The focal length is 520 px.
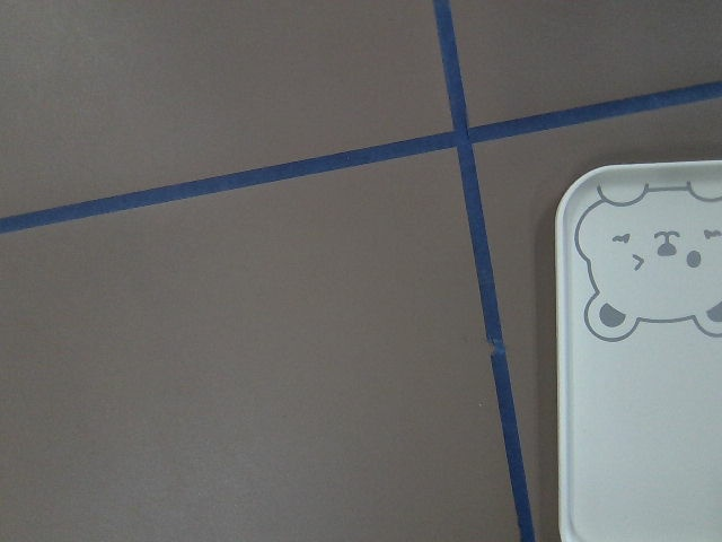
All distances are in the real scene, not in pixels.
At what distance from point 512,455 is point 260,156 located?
0.258 m

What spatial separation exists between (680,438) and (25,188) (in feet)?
1.509

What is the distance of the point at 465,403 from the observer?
349 mm

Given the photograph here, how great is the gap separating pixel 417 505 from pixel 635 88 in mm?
304

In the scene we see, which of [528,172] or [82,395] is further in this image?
[82,395]

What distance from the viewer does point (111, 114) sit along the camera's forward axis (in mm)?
340

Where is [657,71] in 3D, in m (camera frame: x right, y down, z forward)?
(0.182, -0.125, 0.322)

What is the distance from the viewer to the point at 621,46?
0.322 metres

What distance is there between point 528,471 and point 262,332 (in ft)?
0.659

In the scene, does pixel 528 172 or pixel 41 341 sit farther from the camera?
pixel 41 341

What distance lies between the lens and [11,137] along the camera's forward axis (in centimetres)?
34.4

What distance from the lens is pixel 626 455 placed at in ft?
1.119

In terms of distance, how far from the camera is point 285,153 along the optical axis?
338 mm

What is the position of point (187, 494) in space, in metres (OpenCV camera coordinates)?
(-0.121, 0.153, 0.364)

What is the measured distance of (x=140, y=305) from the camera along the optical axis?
13.87 inches

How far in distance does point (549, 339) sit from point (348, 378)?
135 mm

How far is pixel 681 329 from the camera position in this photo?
1.093 ft

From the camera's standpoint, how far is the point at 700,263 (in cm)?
32.9

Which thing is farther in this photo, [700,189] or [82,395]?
[82,395]

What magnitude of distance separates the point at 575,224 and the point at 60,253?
338 mm

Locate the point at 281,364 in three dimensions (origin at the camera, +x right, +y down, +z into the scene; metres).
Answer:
(-0.054, 0.060, 0.352)
